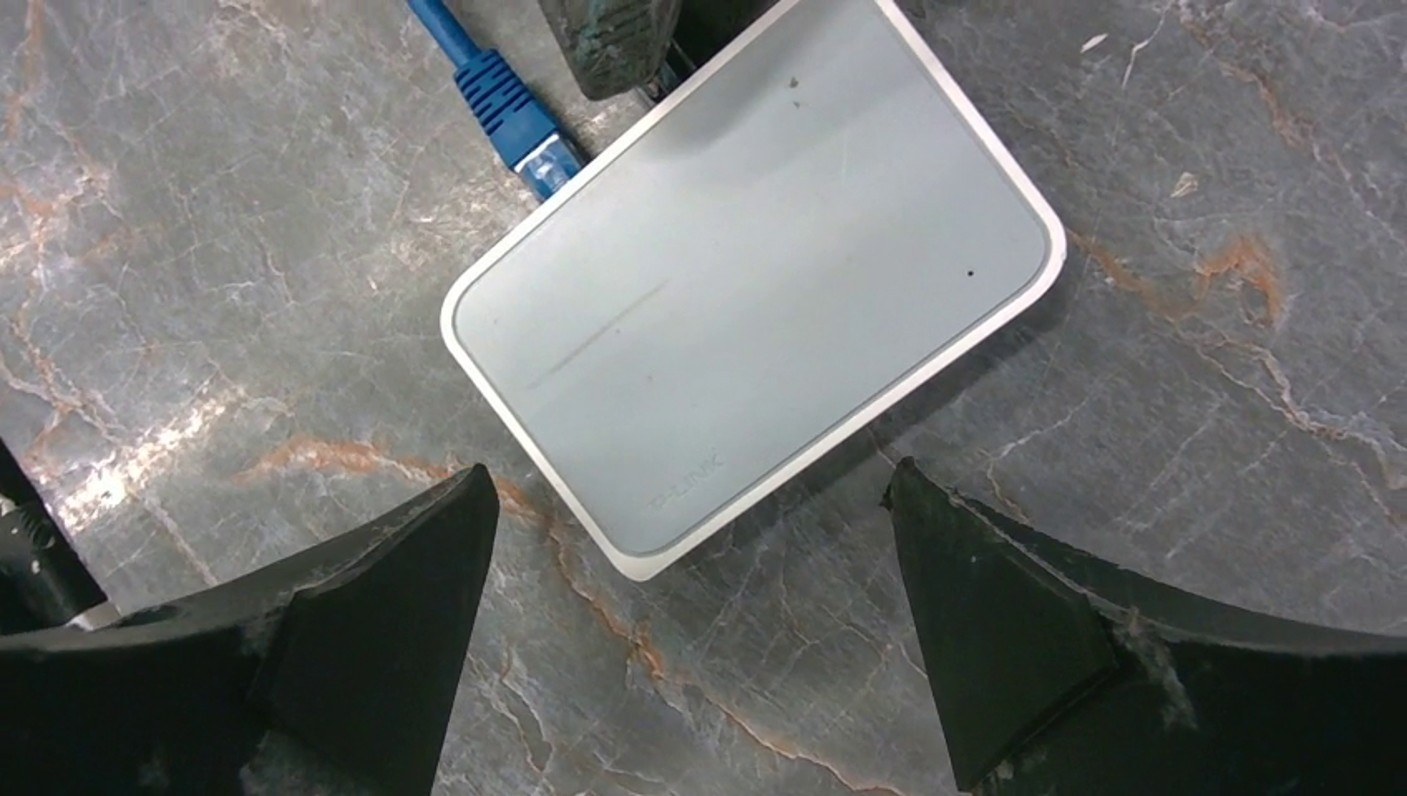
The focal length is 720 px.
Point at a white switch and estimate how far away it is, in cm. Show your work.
Position in the image: (755, 315)
Edge pixels: (522, 446), (970, 103)
Span in pixels = sqrt((970 - 522)^2 + (446 - 103)^2) = 564 px
True span: about 10.3 cm
Depth = focal length * true span / span in pixels = 720 * 10.3 / 564 = 13.1 cm
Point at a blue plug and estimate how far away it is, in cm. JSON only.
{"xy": [508, 116], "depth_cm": 14.2}
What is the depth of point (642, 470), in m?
0.14
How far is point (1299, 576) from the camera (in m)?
0.14
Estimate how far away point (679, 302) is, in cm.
13.3
